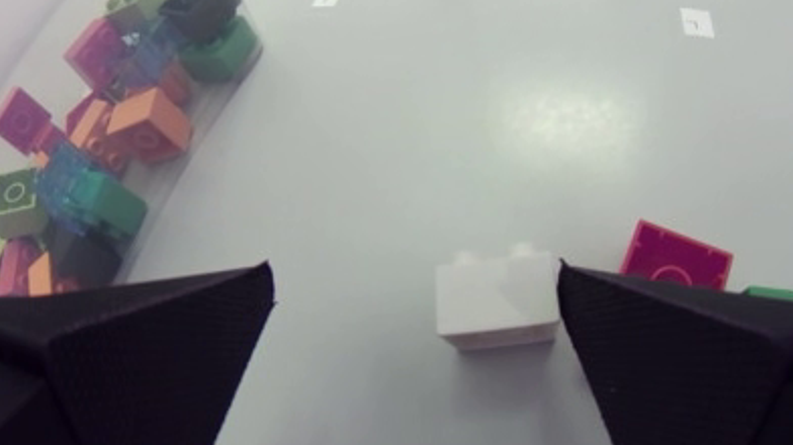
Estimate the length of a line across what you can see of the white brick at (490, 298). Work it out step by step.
Actual span ≈ 3.1 cm
Endpoints: (435, 298), (555, 298)
Apparent span = 555 − 435 = 120 px
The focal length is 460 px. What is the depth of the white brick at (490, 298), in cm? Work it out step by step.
Depth = focal length × actual span / apparent span = 460 × 3.1 / 120 = 11.9 cm
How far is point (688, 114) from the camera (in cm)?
15.6
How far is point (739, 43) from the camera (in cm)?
16.5
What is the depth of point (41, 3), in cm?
11.5
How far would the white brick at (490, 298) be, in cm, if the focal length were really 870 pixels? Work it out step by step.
Depth = focal length × actual span / apparent span = 870 × 3.1 / 120 = 22.5 cm
